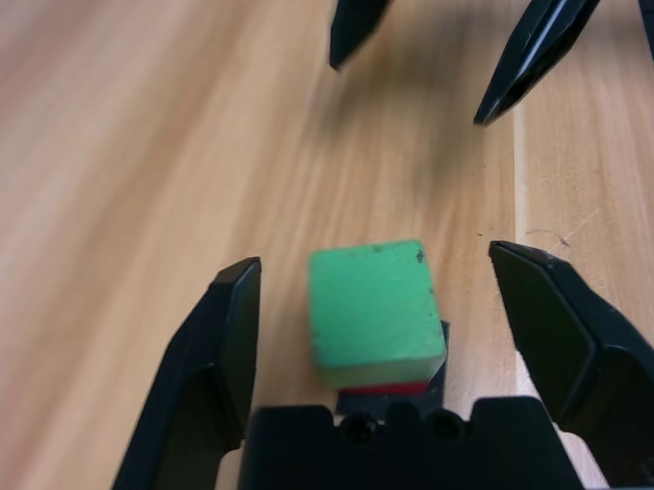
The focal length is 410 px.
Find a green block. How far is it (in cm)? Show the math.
Pixel: (375, 321)
Edges: (311, 323), (436, 308)
Apparent size = √((436 - 311)² + (323 - 308)²) = 126 px
Real size ≈ 4.1 cm
Distance from the camera = focal length × real size / apparent size = 410 × 4.1 / 126 = 13.3 cm
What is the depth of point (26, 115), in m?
0.304
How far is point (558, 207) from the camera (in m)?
0.230
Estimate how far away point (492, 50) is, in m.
0.298
